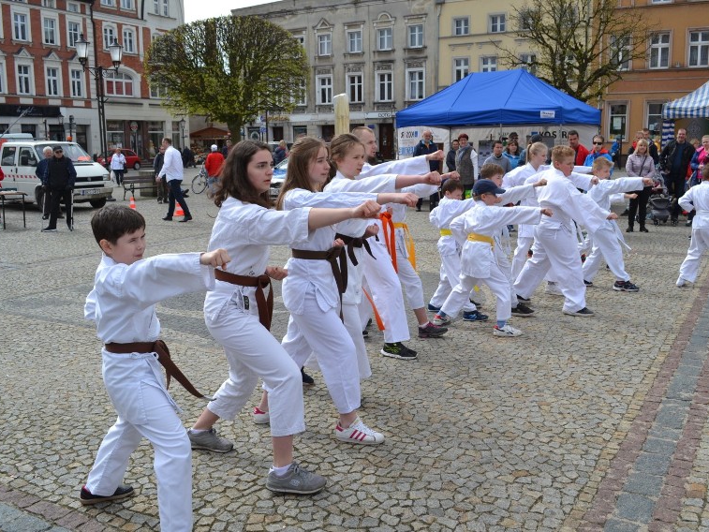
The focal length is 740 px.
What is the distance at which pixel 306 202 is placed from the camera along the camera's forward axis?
4.08 m

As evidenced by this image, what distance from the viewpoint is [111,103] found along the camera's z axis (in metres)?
53.3

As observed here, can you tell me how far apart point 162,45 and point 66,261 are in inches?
1259

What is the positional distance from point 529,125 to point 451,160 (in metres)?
2.21

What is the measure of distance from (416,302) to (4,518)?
4.10 m

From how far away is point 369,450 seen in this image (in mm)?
4472

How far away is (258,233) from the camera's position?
3796 mm

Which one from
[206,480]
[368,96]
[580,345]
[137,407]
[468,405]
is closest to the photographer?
[137,407]

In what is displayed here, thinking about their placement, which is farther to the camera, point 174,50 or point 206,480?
point 174,50

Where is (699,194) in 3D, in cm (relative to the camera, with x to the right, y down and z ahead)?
(439, -91, 930)

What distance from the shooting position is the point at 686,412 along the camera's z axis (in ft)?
16.3

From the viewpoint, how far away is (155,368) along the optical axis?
11.7 feet

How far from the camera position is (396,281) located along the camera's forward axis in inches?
243

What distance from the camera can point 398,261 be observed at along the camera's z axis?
7125mm

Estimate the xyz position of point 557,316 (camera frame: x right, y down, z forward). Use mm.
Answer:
(2203, 543, 7950)

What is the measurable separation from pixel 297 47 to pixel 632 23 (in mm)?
18540

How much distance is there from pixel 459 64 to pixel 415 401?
48818 mm

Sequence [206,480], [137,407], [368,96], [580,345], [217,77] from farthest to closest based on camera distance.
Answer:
[368,96]
[217,77]
[580,345]
[206,480]
[137,407]

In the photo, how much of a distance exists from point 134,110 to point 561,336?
173ft

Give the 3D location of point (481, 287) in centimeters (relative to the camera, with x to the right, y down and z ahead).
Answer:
(155, 26, 894)

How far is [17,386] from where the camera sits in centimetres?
574

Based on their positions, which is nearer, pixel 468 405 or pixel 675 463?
pixel 675 463

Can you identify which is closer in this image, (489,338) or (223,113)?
(489,338)
